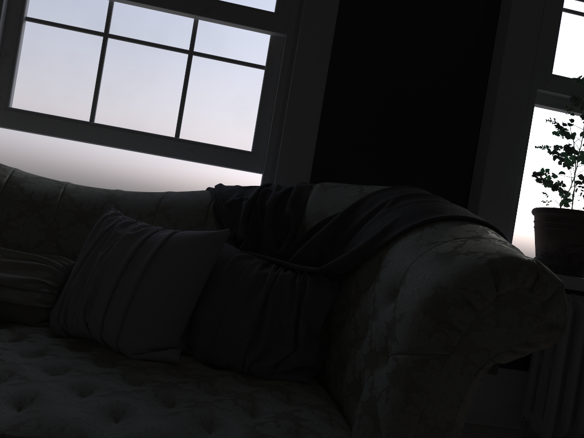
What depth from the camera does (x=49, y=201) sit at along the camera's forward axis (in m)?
1.96

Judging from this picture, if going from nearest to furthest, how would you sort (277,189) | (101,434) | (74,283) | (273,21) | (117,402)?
1. (101,434)
2. (117,402)
3. (74,283)
4. (277,189)
5. (273,21)

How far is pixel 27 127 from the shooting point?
2498 mm

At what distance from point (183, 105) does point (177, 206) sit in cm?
80

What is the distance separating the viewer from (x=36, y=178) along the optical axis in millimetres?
2058

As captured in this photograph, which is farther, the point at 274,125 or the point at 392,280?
the point at 274,125

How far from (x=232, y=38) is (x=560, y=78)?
5.94 ft

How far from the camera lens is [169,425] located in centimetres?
112

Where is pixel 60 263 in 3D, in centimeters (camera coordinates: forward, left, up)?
(182, 83, -12)

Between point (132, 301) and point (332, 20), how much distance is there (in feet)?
5.92

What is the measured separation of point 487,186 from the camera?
107 inches

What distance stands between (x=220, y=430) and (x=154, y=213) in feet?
3.48

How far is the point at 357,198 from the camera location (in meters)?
1.81

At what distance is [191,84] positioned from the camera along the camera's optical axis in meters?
2.62

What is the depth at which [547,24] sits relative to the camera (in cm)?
278

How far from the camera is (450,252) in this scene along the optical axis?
1225mm

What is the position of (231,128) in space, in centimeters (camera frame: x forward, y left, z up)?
(265, 32, 53)

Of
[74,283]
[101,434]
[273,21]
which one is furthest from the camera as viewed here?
[273,21]

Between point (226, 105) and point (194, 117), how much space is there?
0.17 metres

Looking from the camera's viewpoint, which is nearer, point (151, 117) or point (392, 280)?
point (392, 280)

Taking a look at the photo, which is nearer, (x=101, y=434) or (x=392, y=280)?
(x=101, y=434)

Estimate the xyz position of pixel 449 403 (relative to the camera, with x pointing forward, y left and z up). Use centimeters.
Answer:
(109, -34, -38)

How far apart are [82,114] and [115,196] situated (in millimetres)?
749
